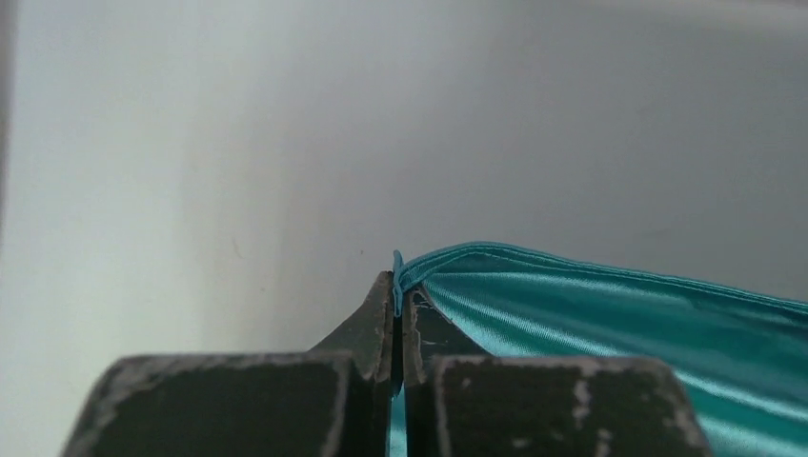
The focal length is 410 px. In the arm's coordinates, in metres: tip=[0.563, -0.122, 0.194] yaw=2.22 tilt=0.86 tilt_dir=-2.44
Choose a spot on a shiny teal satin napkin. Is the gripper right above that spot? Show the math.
Shiny teal satin napkin: at (536, 304)
Spot straight below the gripper: (416, 250)
Offset right in the image ≈ 0.086 m
Offset up in the image ≈ -0.037 m
Image right, in the arm's axes = (cos(yaw), sin(yaw)) = (cos(2.22), sin(2.22)) = (-0.605, 0.797)
Image up, in the arm's axes = (-sin(yaw), cos(yaw)) = (-0.797, -0.605)
Move = offset right · image right + offset up · image up = 0.086 · (-0.605, 0.797) + (-0.037) · (-0.797, -0.605) = (-0.023, 0.091) m
New position = tip + move = (0.563, -0.122) + (-0.023, 0.091) = (0.540, -0.031) m
Length of the move = √((-0.023)² + 0.091²) = 0.094 m
Lined up (within 0.02 m)? 0.094 ≥ 0.02, so no
